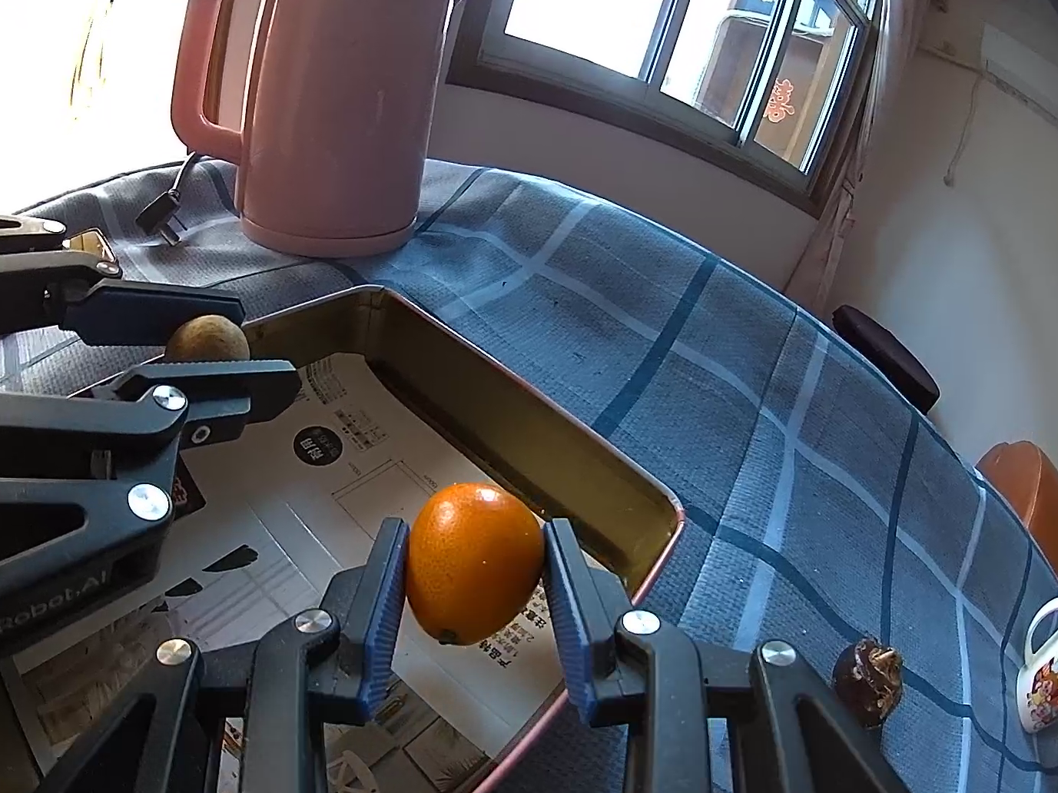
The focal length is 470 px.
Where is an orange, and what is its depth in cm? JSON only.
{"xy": [476, 544], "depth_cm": 10.0}
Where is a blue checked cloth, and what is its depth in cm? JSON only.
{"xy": [835, 519], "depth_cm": 20.7}
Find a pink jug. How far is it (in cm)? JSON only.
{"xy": [327, 155], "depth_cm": 25.7}
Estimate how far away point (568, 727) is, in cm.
11.7
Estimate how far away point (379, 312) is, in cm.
18.9
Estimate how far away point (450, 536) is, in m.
0.102
